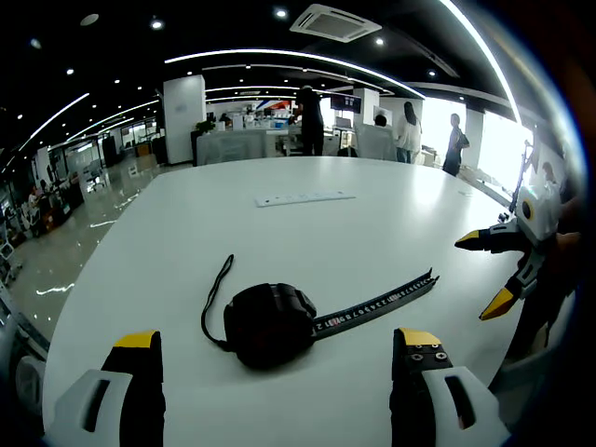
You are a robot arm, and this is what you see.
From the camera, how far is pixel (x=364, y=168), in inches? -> 35.9 inches
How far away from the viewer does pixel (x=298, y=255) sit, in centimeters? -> 33.1 centimeters
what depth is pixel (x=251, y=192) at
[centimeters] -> 56.9 centimeters
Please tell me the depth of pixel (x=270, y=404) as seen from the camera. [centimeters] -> 13.8 centimeters
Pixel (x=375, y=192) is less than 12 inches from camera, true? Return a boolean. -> false
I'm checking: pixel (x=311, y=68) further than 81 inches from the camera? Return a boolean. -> true
